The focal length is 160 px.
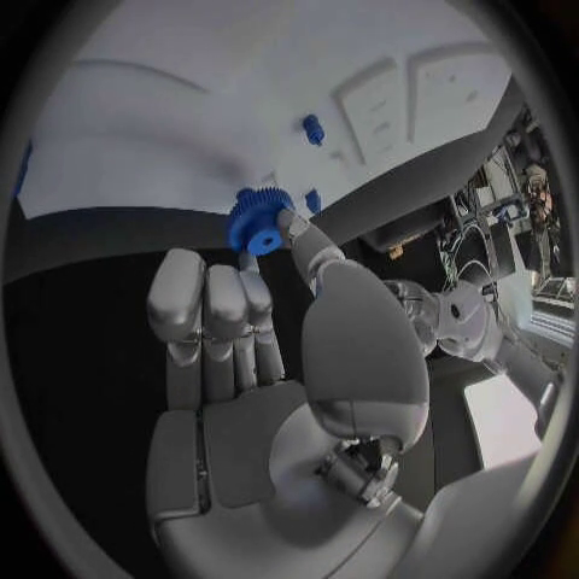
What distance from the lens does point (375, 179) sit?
0.722 feet

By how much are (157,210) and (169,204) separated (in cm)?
1.8

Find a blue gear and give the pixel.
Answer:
(255, 223)

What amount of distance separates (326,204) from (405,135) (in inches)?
5.97

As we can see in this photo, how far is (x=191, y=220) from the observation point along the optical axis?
17.5 cm

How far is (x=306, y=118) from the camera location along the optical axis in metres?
0.10

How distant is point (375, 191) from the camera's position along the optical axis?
10.32 inches

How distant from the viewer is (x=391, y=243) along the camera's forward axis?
1131mm

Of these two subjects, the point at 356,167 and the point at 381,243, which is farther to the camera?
the point at 381,243

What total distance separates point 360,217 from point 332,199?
0.20 meters

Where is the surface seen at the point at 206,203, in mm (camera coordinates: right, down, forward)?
(-85, -75, 155)

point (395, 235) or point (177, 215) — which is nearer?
point (177, 215)

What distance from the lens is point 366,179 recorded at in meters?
0.20

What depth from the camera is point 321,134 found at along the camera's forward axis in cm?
10.0

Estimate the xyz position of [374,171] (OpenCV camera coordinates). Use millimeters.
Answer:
(127, -133, 187)

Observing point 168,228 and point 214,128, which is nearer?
point 214,128

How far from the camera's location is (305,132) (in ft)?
0.36

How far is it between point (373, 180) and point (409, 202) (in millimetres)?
255
